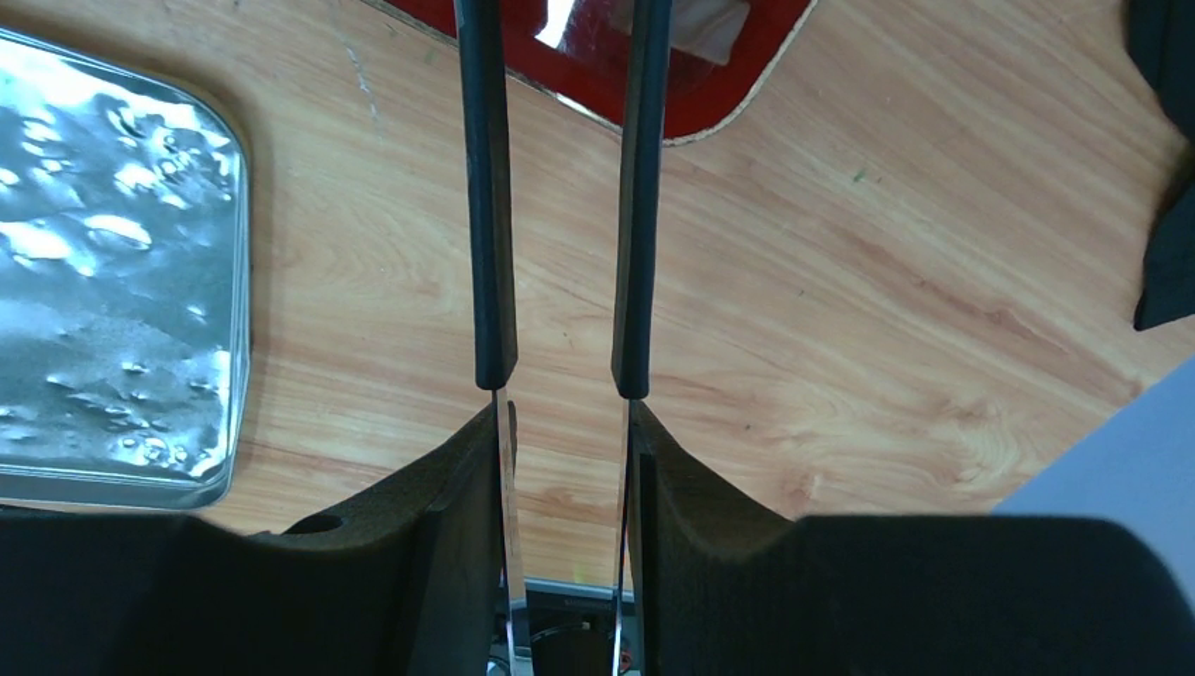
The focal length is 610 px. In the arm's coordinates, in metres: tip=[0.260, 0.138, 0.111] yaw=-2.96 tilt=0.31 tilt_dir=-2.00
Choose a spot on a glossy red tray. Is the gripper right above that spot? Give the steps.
Glossy red tray: pixel (565, 42)
Spot straight below the gripper: (531, 242)
Offset right in the picture ≈ 0.014 m
Offset up in the picture ≈ 0.070 m
Picture right, in the arm's axes = (cos(yaw), sin(yaw)) = (cos(-2.96), sin(-2.96)) = (-0.984, -0.181)
Picture up, in the arm's axes = (-sin(yaw), cos(yaw)) = (0.181, -0.984)
Move = offset right × picture right + offset up × picture up = 0.014 × (-0.984, -0.181) + 0.070 × (0.181, -0.984) = (-0.001, -0.071) m
Goal = tip + move = (0.260, 0.138) + (-0.001, -0.071) = (0.259, 0.067) m
Distance to move = √((-0.001)² + (-0.071)²) = 0.071 m
Lined up (within 0.02 m)? 0.071 ≥ 0.02, so no
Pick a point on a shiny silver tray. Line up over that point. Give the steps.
Shiny silver tray: pixel (121, 154)
Spot straight below the gripper: (531, 242)
Offset right in the picture ≈ -0.122 m
Offset up in the picture ≈ 0.043 m
Picture right, in the arm's axes = (cos(yaw), sin(yaw)) = (cos(-2.96), sin(-2.96)) = (-0.984, -0.181)
Picture up, in the arm's axes = (-sin(yaw), cos(yaw)) = (0.181, -0.984)
Move = offset right × picture right + offset up × picture up = -0.122 × (-0.984, -0.181) + 0.043 × (0.181, -0.984) = (0.128, -0.020) m
Goal = tip + move = (0.260, 0.138) + (0.128, -0.020) = (0.388, 0.118) m
Distance to move = √(0.128² + (-0.020)²) = 0.130 m
Lined up to begin with (within 0.02 m)? 0.130 ≥ 0.02, so no
